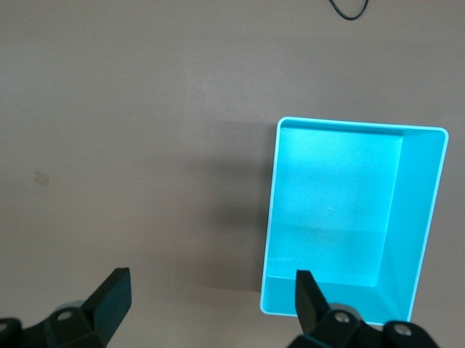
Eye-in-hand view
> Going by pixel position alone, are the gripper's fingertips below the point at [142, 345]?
no
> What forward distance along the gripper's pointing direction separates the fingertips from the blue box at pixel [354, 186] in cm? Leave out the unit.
34.2
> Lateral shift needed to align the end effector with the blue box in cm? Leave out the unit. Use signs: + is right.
+23.0
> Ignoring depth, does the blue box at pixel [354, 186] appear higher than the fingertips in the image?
yes
